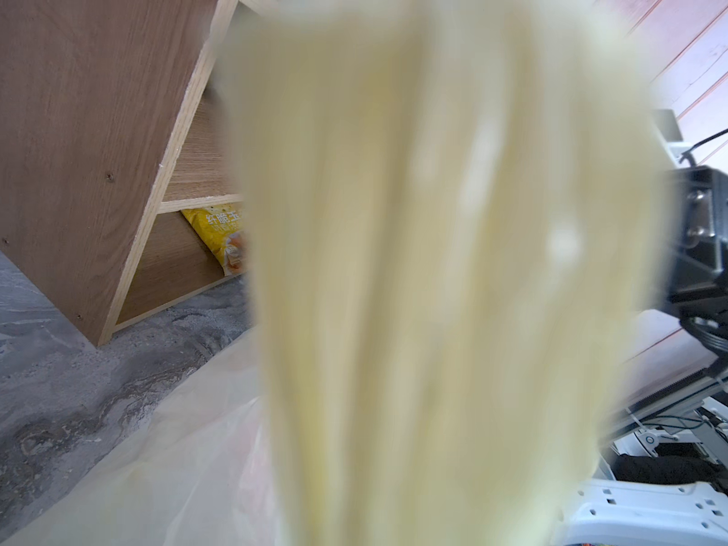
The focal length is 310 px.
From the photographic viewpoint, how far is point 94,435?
268 millimetres

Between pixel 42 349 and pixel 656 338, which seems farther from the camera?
pixel 656 338

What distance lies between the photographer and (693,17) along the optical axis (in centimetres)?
42.2

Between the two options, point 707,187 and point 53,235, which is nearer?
point 707,187

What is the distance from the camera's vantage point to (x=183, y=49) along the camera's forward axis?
0.613ft

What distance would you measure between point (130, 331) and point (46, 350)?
6.3cm

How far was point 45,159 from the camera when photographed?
25.5cm

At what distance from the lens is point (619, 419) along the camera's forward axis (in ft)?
1.95

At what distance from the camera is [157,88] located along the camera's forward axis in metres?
0.20

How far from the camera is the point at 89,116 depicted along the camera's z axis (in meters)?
0.23

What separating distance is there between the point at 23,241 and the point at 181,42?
0.26 m

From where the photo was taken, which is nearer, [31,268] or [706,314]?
[706,314]

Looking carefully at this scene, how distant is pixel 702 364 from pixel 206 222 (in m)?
0.89

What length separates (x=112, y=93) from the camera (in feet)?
0.70

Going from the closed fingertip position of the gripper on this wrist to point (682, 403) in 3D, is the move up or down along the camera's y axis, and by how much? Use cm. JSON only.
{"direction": "down", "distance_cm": 17.5}

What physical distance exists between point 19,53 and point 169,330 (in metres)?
0.25

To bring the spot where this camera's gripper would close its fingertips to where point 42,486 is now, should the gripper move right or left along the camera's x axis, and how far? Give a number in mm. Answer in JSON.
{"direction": "left", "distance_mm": 240}

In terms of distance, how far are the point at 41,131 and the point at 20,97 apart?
0.03 m

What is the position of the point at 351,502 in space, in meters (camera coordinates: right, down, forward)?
(-0.004, 0.068, 0.094)

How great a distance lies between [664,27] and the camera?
435mm

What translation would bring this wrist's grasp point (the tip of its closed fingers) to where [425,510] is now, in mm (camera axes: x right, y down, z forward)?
(18, 24, 10)

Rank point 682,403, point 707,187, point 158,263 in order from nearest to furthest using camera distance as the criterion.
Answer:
point 707,187, point 158,263, point 682,403

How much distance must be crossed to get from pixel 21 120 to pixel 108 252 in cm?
10.9

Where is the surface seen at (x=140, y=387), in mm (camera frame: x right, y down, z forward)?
(-220, 107, 312)

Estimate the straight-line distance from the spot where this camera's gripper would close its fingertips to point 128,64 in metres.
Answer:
0.26

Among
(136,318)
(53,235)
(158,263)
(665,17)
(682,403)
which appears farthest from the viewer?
(682,403)

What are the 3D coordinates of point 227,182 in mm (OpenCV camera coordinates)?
(-136, -84, 318)
